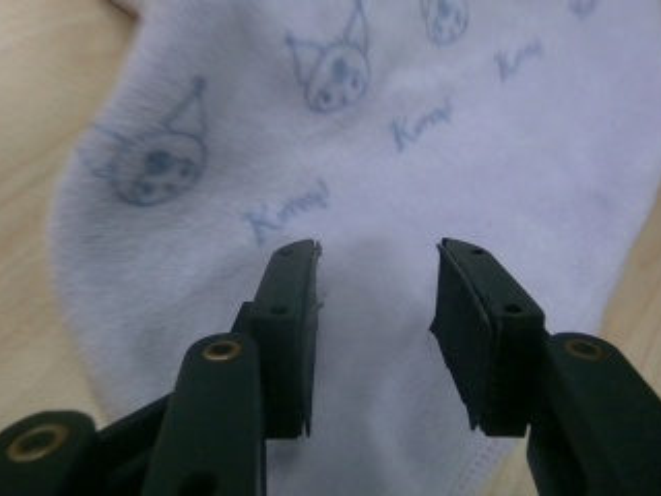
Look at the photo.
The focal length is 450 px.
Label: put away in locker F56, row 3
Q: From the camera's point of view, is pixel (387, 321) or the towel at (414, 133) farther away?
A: The towel at (414, 133) is more distant.
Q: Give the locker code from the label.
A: F56
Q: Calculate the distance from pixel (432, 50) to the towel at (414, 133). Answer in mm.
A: Straight line: 37 millimetres.
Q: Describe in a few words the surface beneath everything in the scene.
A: Light wood-grain surface
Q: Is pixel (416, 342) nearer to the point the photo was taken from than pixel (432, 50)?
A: Yes.
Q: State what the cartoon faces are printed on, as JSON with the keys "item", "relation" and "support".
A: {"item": "cartoon faces", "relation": "on", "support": "pale cloth"}
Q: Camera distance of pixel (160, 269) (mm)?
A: It's 99 millimetres away.
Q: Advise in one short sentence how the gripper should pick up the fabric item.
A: Pinch a fold of the soft cloth between the jaws and lift it gently.
